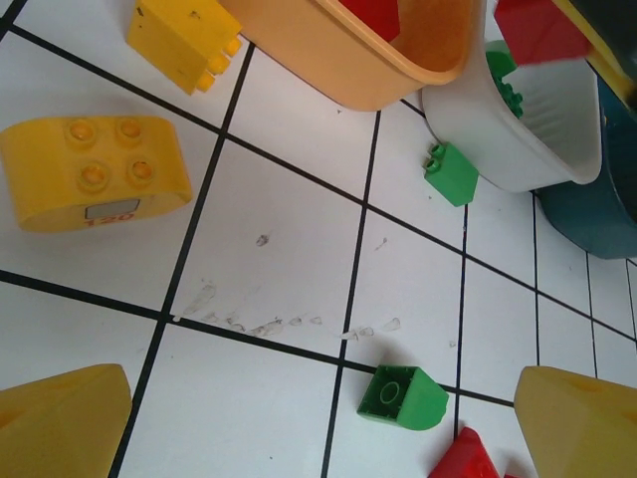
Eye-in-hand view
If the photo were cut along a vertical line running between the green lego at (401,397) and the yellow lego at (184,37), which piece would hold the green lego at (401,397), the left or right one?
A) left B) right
B) right
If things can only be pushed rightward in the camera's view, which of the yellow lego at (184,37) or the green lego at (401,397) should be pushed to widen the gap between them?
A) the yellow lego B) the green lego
B) the green lego
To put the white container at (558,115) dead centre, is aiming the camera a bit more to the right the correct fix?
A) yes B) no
A) yes
